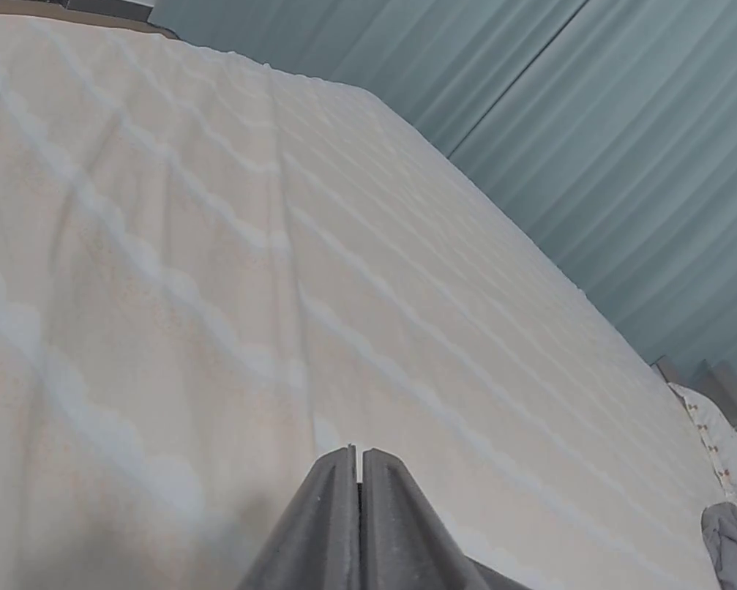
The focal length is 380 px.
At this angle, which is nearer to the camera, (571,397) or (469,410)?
(469,410)

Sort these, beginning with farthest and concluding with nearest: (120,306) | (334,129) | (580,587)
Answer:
(334,129)
(580,587)
(120,306)

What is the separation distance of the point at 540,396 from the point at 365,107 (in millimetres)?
772

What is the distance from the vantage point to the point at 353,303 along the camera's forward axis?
0.896ft

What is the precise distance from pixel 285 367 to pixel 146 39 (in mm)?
416

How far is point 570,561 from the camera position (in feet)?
0.748

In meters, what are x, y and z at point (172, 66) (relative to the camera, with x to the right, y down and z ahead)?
(-0.213, -0.243, 0.337)

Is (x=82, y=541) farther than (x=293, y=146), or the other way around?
(x=293, y=146)

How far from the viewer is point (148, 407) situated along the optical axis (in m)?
0.134

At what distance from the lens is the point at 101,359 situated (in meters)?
0.132

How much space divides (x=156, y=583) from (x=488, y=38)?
1.553 meters

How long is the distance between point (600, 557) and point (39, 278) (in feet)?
1.377

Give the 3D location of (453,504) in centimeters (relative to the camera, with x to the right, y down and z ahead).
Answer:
(4.9, 12.2, 20.3)

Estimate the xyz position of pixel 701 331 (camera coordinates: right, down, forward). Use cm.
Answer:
(148.4, 18.8, 136.2)

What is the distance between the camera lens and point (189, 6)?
4.796 ft

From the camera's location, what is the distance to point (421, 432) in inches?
8.95

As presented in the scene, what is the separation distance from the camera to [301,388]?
0.185m

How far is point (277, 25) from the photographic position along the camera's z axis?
1.362 meters

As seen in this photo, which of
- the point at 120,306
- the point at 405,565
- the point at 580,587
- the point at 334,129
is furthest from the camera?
the point at 334,129

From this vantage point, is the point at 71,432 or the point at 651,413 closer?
the point at 71,432

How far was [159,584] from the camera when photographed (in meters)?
0.096

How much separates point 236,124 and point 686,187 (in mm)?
1599

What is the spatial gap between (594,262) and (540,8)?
3.219ft
